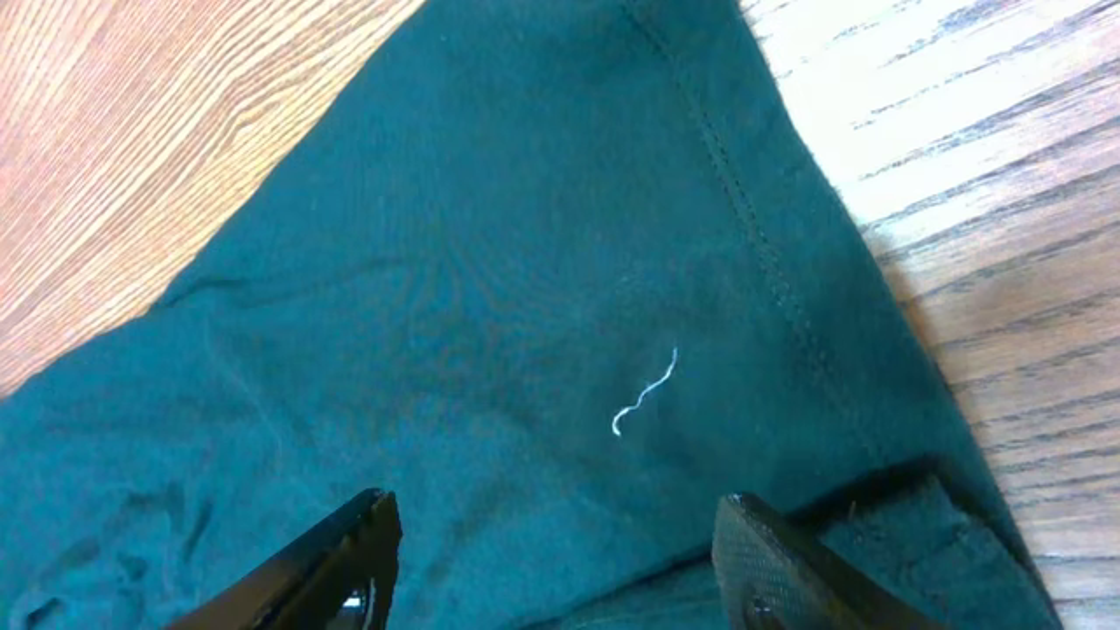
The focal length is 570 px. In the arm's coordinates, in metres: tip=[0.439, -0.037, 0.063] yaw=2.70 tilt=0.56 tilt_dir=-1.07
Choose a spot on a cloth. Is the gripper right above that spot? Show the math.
Cloth: at (546, 212)
Going straight down, the gripper lands at: (673, 412)
Gap right in the image ~ -0.040 m
Gap up in the image ~ 0.056 m
Image right, in the arm's axes = (cos(yaw), sin(yaw)) = (cos(2.70), sin(2.70)) = (-0.904, 0.427)
Image up, in the arm's axes = (-sin(yaw), cos(yaw)) = (-0.427, -0.904)
Move = gap right * image right + gap up * image up = -0.040 * (-0.904, 0.427) + 0.056 * (-0.427, -0.904) = (0.012, -0.068) m
New position = tip + move = (0.439, -0.037) + (0.012, -0.068) = (0.451, -0.105) m
Length of the move = sqrt(0.012**2 + (-0.068)**2) = 0.069 m
Lined up (within 0.02 m)? 0.069 >= 0.02, so no
